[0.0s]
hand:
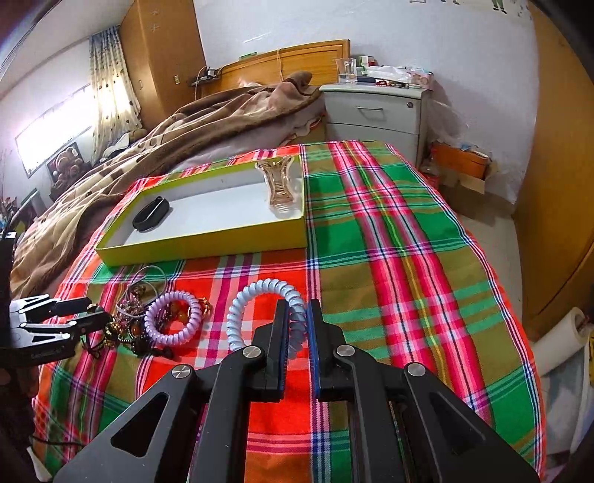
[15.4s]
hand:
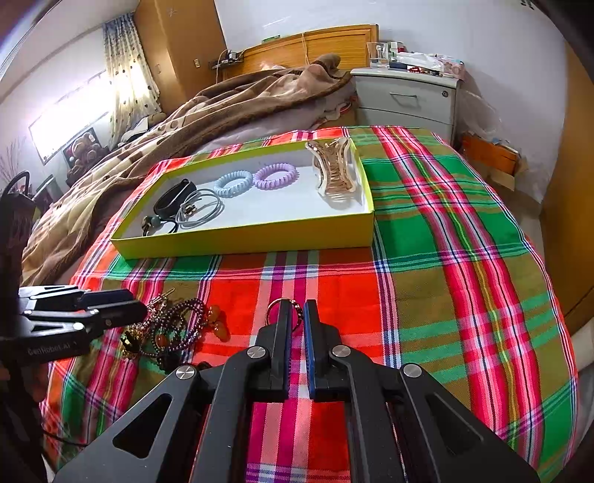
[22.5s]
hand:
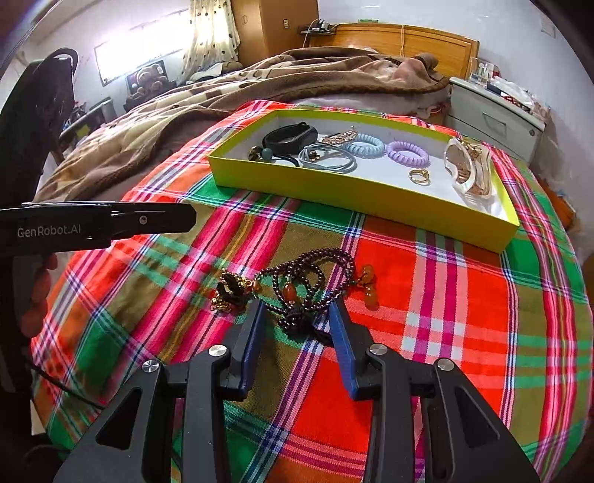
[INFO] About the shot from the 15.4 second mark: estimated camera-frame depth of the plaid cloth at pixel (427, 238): 164 millimetres
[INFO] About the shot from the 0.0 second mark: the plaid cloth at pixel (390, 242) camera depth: 198 millimetres
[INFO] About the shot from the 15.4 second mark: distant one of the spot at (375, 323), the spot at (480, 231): the spot at (480, 231)
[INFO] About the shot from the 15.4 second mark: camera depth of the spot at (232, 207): 239 millimetres
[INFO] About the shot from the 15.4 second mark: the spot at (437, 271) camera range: 144 millimetres
